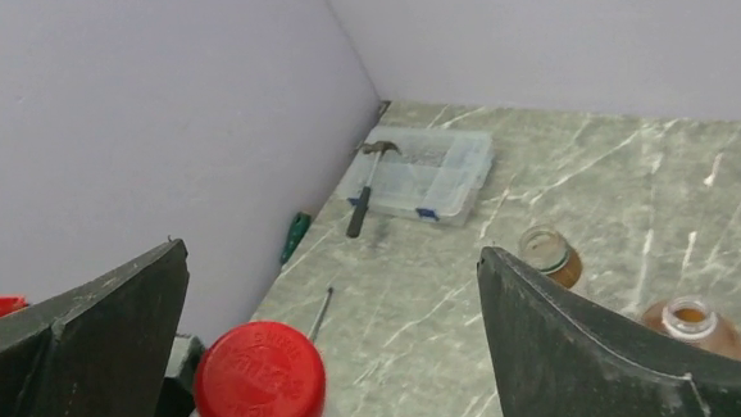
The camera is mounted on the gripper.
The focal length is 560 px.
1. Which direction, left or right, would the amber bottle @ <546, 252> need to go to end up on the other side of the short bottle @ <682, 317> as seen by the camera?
right
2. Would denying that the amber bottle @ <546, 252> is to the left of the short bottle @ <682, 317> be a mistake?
yes
